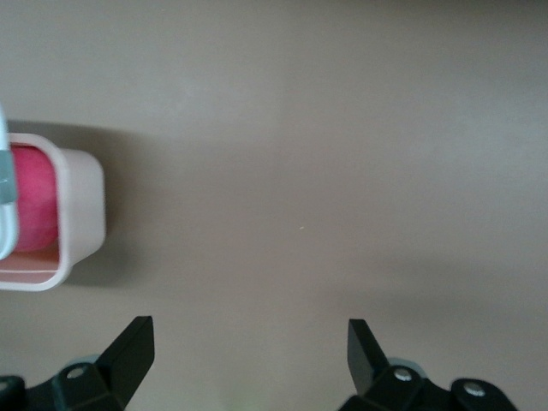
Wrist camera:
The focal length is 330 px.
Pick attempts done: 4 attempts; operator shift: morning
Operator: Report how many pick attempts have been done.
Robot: 4 attempts
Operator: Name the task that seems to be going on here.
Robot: possibly moving items with a container
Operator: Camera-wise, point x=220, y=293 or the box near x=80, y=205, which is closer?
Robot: the box near x=80, y=205
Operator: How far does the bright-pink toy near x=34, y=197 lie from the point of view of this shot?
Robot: about 49.3 cm
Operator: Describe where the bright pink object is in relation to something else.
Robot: The bright pink object is inside the pale container.
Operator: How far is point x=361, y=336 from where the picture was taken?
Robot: about 12.9 cm
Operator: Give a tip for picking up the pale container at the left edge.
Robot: Grip it gently by the rim and keep it level so nothing spills out.
